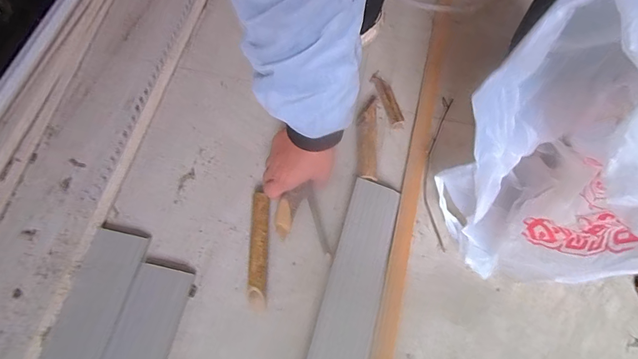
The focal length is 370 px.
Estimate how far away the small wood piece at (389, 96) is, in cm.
61.3
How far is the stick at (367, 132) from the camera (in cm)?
58.1
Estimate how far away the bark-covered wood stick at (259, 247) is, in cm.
50.8
